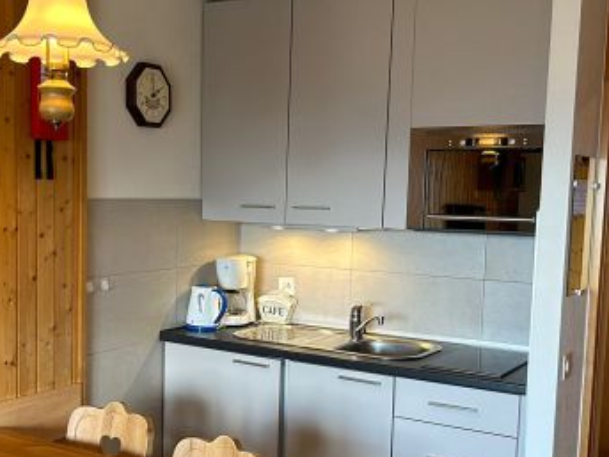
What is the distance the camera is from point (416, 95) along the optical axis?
3.40 metres

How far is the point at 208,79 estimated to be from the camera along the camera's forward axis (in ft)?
12.6

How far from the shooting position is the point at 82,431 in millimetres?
2716

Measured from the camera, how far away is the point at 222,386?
3602 millimetres

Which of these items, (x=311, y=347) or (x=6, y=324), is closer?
(x=6, y=324)

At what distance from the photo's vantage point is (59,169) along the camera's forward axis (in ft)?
10.0

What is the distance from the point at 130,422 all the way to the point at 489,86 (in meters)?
1.74

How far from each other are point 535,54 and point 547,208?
2.07 ft

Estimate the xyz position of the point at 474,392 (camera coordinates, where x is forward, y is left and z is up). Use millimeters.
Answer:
(3081, -592, -571)

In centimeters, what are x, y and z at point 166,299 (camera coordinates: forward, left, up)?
(373, 60, -31)

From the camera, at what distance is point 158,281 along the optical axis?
12.1ft

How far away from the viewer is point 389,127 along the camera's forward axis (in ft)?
11.3

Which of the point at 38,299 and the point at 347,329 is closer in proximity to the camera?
the point at 38,299

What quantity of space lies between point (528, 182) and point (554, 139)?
1.46 ft

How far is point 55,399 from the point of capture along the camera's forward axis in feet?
10.1

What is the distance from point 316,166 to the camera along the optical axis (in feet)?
11.9

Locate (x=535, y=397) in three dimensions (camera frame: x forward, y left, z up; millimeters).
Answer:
(2862, -741, -546)

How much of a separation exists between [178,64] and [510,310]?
1.71m

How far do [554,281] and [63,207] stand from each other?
1.68 metres

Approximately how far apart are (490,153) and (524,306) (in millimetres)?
679
